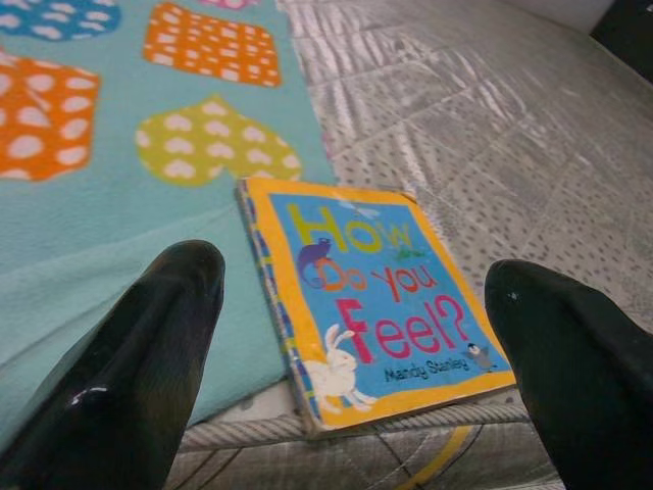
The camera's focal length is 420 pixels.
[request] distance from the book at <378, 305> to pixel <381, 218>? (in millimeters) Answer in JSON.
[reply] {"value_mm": 94}
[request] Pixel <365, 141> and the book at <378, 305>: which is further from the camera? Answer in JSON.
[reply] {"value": "pixel <365, 141>"}
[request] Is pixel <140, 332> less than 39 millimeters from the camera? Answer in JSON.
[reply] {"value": false}
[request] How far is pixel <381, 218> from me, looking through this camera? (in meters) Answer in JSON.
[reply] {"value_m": 0.341}
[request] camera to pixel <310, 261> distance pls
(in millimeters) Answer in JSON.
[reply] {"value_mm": 273}
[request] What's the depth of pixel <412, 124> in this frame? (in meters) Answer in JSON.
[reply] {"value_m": 0.496}
